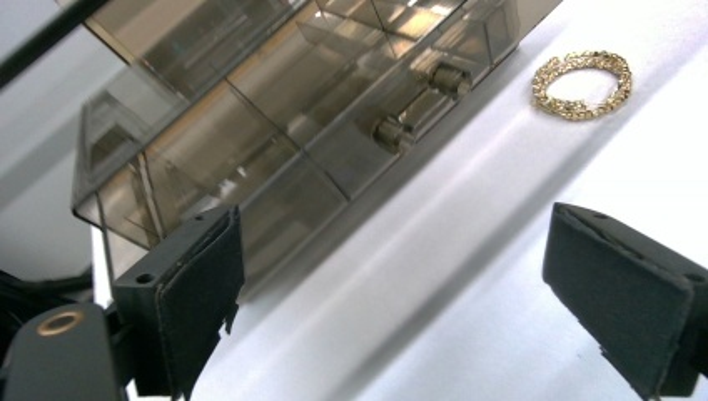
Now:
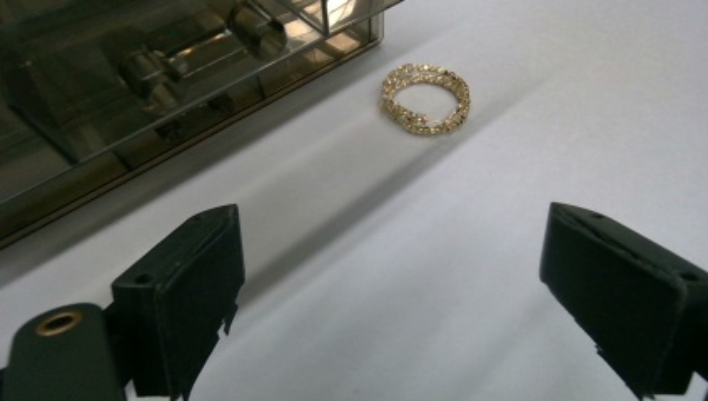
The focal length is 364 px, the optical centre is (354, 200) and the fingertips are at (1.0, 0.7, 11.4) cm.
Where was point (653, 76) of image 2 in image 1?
out of view
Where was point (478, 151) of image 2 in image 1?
[653, 120]
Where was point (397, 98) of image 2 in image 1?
[550, 92]
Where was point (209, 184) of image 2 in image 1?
[402, 204]
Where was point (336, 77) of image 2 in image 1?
[484, 90]
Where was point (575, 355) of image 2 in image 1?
out of view
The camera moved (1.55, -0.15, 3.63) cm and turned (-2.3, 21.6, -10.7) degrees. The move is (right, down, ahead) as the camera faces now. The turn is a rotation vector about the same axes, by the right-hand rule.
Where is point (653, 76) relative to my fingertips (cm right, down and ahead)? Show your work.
Same point in image 1: out of view, so can't triangulate
Depth by eye ~ 19.3 cm
Right of the camera ~ 16.1 cm
Down from the camera ~ -6.7 cm
Offset = (right, down, depth) - fingertips = (16.1, -6.7, 19.3) - (1.0, 0.7, 11.4) = (15.1, -7.4, 7.9) cm
Between the fingers? no
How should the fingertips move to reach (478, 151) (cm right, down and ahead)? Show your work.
Same point in image 1: (653, 120)
Lens distortion: small
Corrected for the turn = (653, 120) rotated by (2.3, -21.6, 10.7) degrees = (481, 157)
Disparity in y = 157 - 151 = 6 px, too small to triangulate
Depth by eye ~ 16.9 cm
Right of the camera = (x - centre x) * depth / focal length = (478 - 354) * 16.9 / 364 = 5.8 cm
Down from the camera = (y - centre y) * depth / focal length = (151 - 200) * 16.9 / 364 = -2.3 cm
Offset = (right, down, depth) - fingertips = (5.8, -2.3, 16.9) - (1.0, 0.7, 11.4) = (4.8, -3.0, 5.5) cm
Between the fingers? no
